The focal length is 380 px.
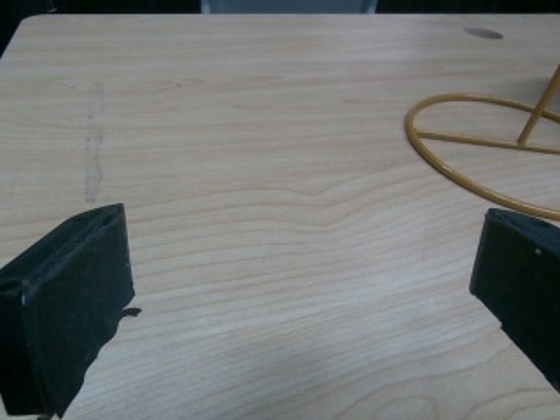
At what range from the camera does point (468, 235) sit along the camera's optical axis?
20.4 centimetres

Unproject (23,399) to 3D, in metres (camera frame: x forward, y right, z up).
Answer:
(0.059, -0.042, -0.031)

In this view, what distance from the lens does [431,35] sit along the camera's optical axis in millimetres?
472

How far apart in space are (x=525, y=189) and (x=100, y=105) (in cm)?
29.3

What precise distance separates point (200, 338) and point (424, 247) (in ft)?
0.39

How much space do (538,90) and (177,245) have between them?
0.38m

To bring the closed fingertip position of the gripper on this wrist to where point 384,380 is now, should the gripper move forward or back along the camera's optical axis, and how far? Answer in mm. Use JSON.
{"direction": "forward", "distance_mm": 25}

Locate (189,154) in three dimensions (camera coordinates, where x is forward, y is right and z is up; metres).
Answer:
(0.236, -0.057, 0.035)

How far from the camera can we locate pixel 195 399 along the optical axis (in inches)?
4.92

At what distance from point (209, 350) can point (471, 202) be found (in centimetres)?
17.3

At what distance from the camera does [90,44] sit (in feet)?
1.18

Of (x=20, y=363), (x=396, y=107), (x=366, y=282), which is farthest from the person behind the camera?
(x=396, y=107)

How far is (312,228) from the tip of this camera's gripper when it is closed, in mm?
85

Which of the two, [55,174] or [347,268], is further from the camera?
[55,174]

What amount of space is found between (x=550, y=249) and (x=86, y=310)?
89 mm

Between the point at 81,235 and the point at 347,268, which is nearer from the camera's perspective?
the point at 81,235

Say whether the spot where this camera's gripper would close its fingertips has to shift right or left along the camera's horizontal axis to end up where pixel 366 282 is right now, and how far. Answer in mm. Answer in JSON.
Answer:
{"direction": "right", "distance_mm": 33}

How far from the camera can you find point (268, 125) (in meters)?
0.27

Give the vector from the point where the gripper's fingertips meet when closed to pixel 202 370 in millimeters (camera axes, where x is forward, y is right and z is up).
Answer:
(21, -34, -50)

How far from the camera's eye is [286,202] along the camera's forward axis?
211 mm

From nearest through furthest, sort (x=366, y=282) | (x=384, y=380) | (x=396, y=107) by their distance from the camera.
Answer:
1. (x=384, y=380)
2. (x=366, y=282)
3. (x=396, y=107)

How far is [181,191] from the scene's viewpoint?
21.0cm

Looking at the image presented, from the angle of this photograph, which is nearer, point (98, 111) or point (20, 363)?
point (20, 363)

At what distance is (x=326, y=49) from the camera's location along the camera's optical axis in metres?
0.40

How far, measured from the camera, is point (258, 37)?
41.5 centimetres

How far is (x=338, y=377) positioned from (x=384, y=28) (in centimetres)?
45.8

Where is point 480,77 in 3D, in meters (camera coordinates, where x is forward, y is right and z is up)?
(0.380, 0.198, 0.131)
